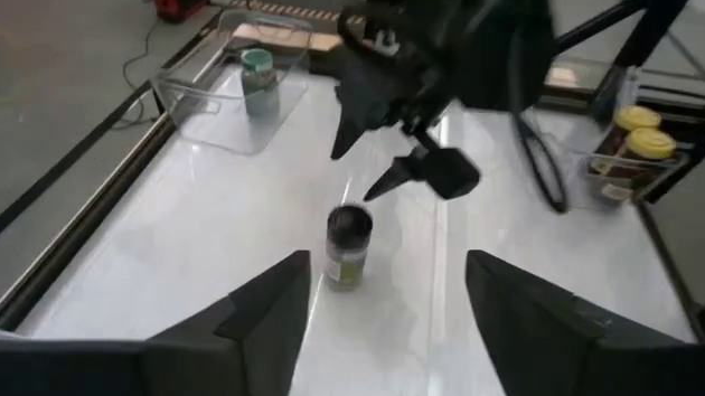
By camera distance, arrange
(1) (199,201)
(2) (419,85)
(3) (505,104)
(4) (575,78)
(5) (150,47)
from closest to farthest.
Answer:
1. (3) (505,104)
2. (2) (419,85)
3. (1) (199,201)
4. (4) (575,78)
5. (5) (150,47)

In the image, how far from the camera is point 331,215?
0.356 m

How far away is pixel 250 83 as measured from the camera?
21.72 inches

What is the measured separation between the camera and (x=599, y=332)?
59 millimetres

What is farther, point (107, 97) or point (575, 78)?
point (107, 97)

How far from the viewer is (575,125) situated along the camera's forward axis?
0.664m

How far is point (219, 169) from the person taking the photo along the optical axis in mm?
535

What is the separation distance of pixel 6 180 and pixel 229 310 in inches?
89.26

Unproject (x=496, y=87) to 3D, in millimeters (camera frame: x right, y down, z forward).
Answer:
(90, -69, 225)

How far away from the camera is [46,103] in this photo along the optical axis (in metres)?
2.083

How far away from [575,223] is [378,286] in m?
0.306

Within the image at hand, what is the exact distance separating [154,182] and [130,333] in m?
0.218

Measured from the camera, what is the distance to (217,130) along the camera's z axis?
590mm

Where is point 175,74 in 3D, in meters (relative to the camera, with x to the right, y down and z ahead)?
(-0.320, -0.223, 0.654)

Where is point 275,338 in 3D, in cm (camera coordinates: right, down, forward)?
(-1.6, 2.9, 7.4)

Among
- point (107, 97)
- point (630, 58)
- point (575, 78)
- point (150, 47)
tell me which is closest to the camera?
point (630, 58)

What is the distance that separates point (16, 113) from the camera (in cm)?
200.5

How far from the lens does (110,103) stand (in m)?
2.124

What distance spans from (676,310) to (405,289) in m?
0.327

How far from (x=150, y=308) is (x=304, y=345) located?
17.4 centimetres

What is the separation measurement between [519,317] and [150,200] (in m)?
0.515

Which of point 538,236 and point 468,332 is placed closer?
point 468,332

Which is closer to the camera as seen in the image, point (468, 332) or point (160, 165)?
point (468, 332)
